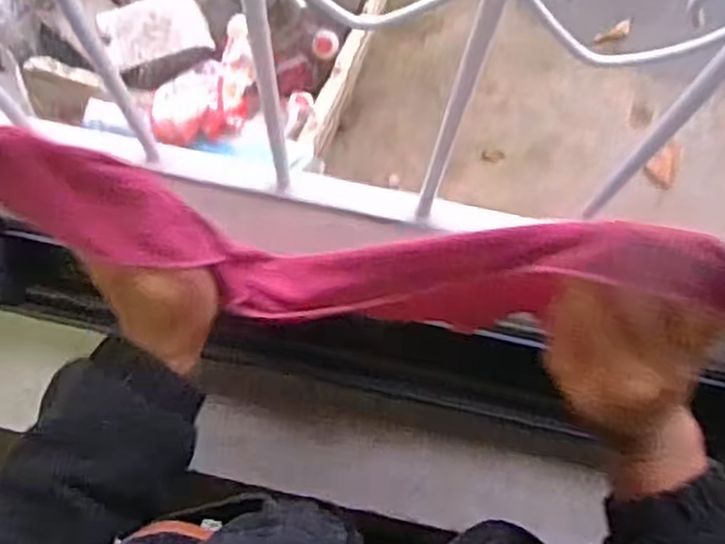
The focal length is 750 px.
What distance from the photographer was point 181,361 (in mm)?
464

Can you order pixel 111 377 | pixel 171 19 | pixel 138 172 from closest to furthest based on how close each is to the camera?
pixel 138 172 → pixel 111 377 → pixel 171 19

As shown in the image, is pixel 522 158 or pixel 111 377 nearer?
pixel 111 377

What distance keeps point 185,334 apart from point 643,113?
1.504 meters

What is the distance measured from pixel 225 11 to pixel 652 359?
117.6 cm

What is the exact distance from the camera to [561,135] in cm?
165.5

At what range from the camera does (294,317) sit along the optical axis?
0.491 metres

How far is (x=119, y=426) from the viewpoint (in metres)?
0.440

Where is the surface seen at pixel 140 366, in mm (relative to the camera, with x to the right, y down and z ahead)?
(-136, 57, 453)

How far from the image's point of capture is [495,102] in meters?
1.639

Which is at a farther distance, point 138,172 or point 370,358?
point 370,358

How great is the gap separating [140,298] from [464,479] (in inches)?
13.26

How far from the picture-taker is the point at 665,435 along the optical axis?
439 mm

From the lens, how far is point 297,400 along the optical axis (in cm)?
63.5

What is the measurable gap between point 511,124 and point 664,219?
398 mm

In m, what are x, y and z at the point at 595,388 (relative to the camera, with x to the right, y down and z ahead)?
(0.124, 0.063, 0.410)

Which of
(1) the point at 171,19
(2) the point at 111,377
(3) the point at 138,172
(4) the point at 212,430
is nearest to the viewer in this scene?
(3) the point at 138,172

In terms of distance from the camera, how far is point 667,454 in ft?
1.447

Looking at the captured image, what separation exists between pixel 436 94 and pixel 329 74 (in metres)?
0.353

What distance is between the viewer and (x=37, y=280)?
624mm

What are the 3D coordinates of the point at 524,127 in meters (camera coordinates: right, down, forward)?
(0.347, -0.311, 1.634)

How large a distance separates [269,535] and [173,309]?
144 millimetres

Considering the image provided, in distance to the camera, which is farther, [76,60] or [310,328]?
[76,60]
